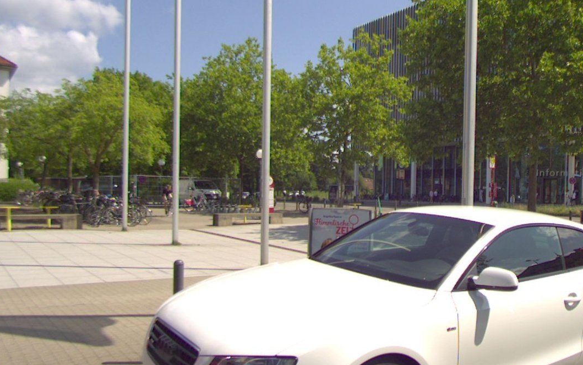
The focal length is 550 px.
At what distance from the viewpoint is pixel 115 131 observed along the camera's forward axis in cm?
2407

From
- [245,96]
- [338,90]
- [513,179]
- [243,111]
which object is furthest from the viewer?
[513,179]

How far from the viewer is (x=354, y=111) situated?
3047 cm

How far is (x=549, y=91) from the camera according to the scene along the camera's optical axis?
52.5 feet

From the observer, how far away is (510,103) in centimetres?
1979

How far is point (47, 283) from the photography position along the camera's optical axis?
939cm

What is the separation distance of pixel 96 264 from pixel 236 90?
1452 inches

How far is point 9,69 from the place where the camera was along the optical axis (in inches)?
2086

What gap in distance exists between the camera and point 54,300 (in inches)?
304

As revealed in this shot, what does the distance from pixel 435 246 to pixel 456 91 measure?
14580mm

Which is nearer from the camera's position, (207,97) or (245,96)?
(245,96)

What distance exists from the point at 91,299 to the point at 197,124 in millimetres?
37543

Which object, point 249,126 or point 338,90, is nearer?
point 338,90

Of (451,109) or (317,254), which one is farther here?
(451,109)

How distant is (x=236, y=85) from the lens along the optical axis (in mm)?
46504

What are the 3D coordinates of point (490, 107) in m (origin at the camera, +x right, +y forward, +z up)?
(7.43, 19.58, 2.71)

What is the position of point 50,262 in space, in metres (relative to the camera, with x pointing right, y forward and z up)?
(-4.81, 11.98, -1.57)

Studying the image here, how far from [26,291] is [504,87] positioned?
16745 mm

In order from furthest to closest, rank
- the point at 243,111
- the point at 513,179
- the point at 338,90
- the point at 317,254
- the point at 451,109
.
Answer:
the point at 513,179
the point at 243,111
the point at 338,90
the point at 451,109
the point at 317,254

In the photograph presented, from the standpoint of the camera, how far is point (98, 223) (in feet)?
74.6

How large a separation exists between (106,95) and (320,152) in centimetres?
1261

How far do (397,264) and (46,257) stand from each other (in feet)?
33.2

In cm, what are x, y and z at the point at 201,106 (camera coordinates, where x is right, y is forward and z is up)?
(-676, 4415, 566)
